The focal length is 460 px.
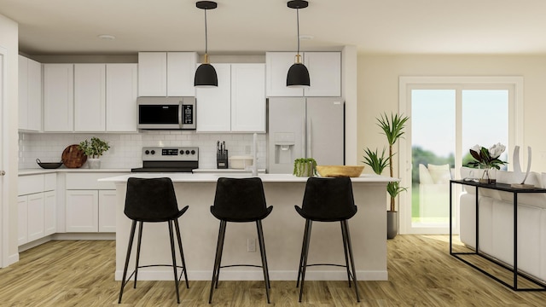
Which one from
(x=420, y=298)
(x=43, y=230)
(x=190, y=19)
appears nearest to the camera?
(x=420, y=298)

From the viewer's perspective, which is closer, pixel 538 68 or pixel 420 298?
pixel 420 298

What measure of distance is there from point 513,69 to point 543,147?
125cm

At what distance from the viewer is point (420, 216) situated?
6.82m

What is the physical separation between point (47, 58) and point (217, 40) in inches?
110

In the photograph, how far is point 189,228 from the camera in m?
4.27

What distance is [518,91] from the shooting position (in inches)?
266

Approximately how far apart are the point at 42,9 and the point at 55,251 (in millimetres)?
2831

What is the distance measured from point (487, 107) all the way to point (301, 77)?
154 inches

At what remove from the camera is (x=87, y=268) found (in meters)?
4.74

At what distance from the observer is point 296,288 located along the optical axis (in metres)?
4.02

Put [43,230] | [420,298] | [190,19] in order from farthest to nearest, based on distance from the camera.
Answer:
[43,230] > [190,19] > [420,298]

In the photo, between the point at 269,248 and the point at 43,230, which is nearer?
the point at 269,248

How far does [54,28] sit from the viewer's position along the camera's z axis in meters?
5.32

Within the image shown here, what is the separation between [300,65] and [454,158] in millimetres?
3578

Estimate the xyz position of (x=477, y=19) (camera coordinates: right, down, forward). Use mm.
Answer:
(2200, -1447, 4941)

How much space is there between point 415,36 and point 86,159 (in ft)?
16.0

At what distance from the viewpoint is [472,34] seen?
5.58m

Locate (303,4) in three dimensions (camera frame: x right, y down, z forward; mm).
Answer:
(290, -1427, 4398)

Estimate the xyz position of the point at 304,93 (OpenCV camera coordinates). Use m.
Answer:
(0.44, -0.83, 6.34)

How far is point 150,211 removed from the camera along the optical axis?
364 centimetres

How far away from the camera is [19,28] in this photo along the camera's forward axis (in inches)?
209

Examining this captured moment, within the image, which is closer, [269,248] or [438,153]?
[269,248]
